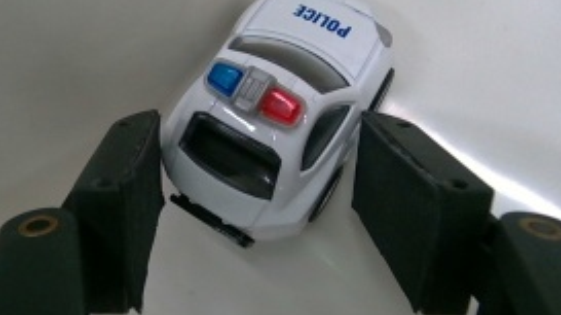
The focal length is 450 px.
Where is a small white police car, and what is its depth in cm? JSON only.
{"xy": [259, 132], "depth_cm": 9.3}
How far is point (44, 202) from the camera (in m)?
0.121
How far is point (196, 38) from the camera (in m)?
0.123
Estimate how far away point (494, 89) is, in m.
0.113
